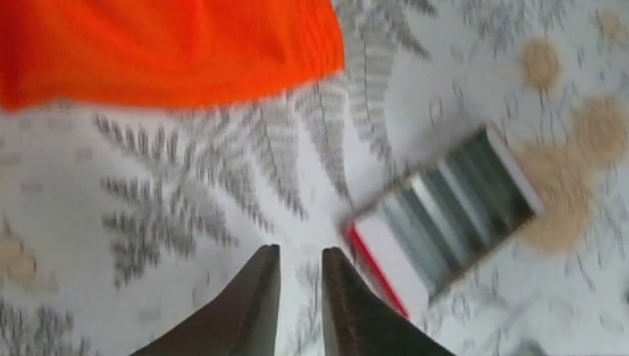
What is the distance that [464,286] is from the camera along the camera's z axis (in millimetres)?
211

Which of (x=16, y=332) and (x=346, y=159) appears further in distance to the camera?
(x=346, y=159)

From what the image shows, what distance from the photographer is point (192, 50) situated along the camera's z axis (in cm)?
18.3

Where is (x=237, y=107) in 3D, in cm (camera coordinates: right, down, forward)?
(-2.7, -2.4, 19.7)

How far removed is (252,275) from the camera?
0.386 feet

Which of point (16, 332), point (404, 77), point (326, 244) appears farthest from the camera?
point (404, 77)

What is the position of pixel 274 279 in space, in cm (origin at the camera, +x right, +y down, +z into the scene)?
(-0.9, 2.3, 12.5)

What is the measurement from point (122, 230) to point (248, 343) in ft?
0.355

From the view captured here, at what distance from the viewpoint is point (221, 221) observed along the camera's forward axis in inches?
7.43

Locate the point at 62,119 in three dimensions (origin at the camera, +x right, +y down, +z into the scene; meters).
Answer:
(-0.080, -0.018, 0.179)

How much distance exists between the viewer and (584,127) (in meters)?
0.239

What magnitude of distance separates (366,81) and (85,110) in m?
0.099

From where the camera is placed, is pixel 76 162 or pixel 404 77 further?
pixel 404 77

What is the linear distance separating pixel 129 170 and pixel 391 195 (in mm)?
90

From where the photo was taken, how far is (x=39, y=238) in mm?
172

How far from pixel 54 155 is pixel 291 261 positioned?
0.083 metres

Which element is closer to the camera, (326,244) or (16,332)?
(16,332)

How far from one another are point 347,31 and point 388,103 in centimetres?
3.1

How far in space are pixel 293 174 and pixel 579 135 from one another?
12.5 cm

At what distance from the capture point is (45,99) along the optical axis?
174 millimetres

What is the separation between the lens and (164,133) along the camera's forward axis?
0.188 metres

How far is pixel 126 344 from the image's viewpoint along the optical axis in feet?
0.570

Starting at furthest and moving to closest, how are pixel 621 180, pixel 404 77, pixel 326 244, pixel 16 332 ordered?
pixel 621 180, pixel 404 77, pixel 326 244, pixel 16 332
